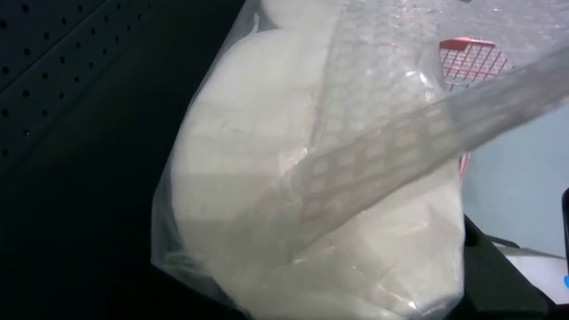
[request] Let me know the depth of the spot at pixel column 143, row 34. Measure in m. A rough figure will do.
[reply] 0.37
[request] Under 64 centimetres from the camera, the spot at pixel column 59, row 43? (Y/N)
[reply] Y
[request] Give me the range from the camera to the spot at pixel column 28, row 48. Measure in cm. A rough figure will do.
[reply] 26
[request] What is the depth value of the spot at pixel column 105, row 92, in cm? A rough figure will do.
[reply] 33
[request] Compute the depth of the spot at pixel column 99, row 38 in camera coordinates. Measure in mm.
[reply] 326
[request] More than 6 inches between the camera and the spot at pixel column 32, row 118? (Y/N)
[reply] Y
